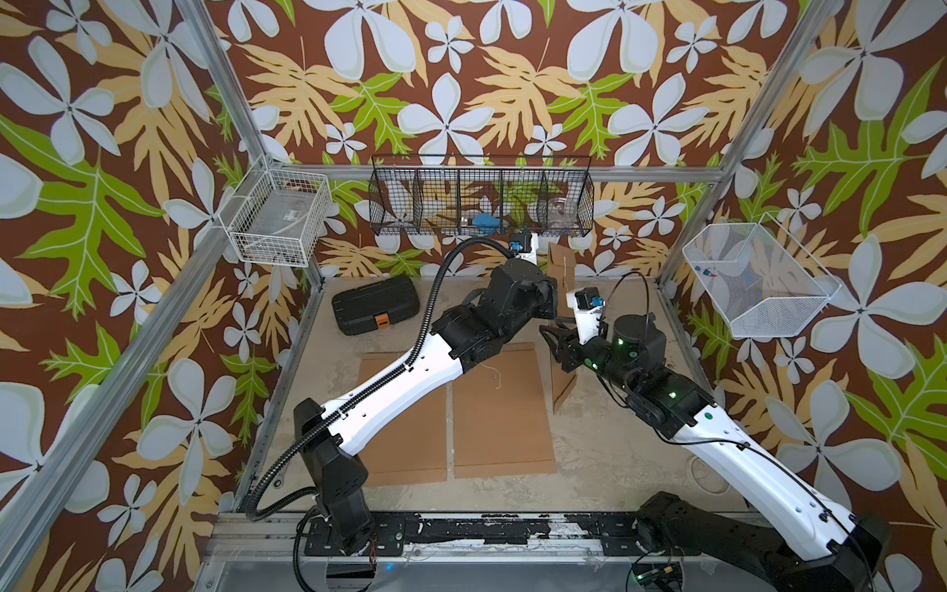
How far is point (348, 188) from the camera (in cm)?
100.3
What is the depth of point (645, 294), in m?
0.491
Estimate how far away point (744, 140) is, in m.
0.875
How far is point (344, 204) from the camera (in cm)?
104.5
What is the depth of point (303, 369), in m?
1.028
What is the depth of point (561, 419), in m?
0.927
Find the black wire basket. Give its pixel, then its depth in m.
(467, 197), 0.989 m
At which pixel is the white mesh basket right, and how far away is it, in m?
(752, 271), 0.868 m
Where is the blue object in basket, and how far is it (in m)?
(487, 224), 0.953 m
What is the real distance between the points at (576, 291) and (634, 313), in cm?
63.8
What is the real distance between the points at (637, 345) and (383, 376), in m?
0.350
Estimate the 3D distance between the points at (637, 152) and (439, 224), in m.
0.573
